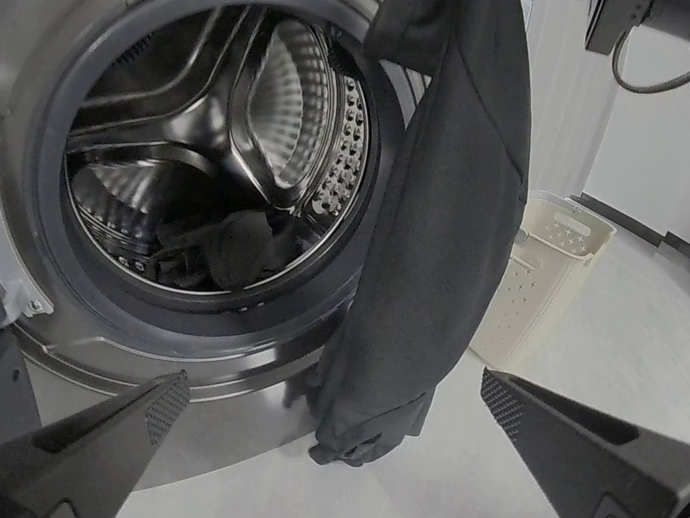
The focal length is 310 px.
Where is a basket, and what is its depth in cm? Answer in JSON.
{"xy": [579, 240], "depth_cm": 73.0}
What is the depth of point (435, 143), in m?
0.146
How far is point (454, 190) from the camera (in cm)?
14.8
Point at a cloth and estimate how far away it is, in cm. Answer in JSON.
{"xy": [234, 249], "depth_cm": 34.6}
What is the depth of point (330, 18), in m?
0.187
